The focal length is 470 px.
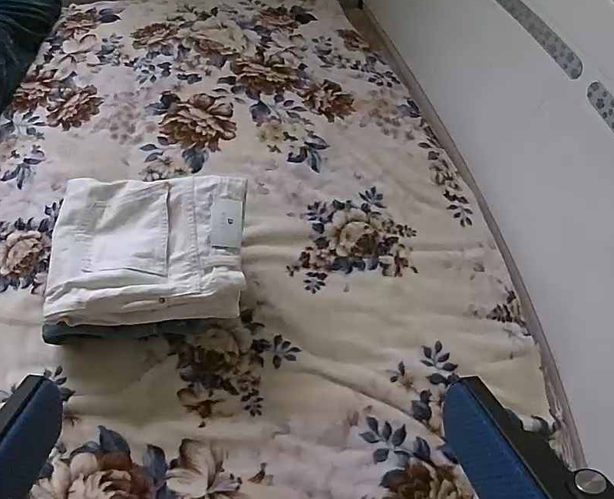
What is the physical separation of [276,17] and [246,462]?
3.473 feet

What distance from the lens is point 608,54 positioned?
576 mm

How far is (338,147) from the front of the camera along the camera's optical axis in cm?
87.8

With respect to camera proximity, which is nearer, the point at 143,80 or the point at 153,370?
the point at 153,370

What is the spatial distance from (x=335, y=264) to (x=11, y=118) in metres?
0.726

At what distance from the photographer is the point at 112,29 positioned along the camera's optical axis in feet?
3.401

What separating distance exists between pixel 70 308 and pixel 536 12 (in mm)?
878

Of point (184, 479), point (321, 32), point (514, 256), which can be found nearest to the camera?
point (184, 479)

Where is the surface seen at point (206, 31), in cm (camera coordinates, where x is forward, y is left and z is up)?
(105.7, 23.6, 53.3)

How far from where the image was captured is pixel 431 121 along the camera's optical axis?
3.234 feet

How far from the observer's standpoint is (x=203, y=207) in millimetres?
568

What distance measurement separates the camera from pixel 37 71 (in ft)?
3.020

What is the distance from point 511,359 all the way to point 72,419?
627 mm

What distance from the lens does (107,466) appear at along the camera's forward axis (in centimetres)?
50.6

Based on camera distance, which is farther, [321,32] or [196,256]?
[321,32]

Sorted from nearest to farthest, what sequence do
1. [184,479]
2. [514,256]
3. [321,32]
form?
1. [184,479]
2. [514,256]
3. [321,32]

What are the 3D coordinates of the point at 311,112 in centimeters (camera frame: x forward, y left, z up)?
(92.5, -1.2, 27.3)

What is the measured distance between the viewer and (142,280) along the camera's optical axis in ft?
1.718

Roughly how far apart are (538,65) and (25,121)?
99.7cm

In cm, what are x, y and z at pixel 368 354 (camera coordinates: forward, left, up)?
(64.8, -8.7, -14.5)

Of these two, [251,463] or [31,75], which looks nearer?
[251,463]

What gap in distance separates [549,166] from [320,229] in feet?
1.330

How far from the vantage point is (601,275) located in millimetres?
614
